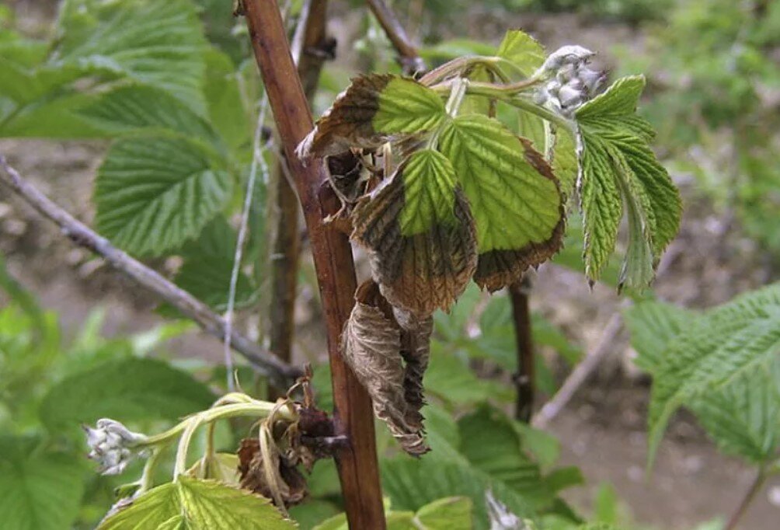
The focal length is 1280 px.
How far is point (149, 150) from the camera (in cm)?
54.3
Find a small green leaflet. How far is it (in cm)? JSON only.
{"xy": [622, 185], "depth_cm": 28.8}
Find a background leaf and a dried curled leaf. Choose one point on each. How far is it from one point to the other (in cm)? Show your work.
Background leaf: at (157, 193), depth ~ 53.4 cm
Dried curled leaf: at (380, 363), depth ~ 27.9 cm
Gap in the image plane ~ 10.8 cm
Depth gap = 53.4 - 27.9 = 25.5 cm
Total distance = sqrt(gap in the image plane**2 + depth gap**2) = sqrt(10.8**2 + 25.5**2) = 27.7 cm
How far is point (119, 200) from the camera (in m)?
0.524
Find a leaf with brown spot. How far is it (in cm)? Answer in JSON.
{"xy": [505, 198], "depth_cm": 27.9}
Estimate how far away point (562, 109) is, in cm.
27.8
